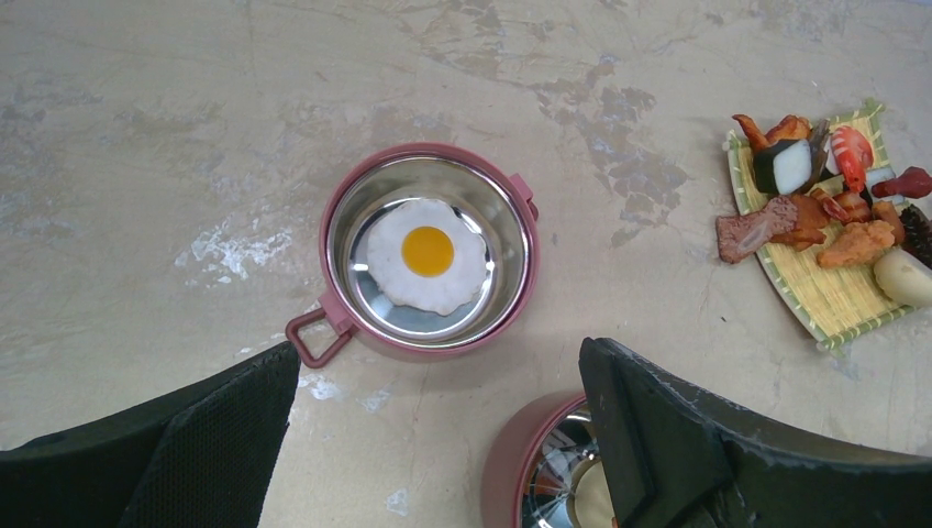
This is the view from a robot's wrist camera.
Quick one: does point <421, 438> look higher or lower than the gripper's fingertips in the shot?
lower
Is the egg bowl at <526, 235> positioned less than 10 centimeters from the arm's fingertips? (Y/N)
N
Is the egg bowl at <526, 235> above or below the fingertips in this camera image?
above
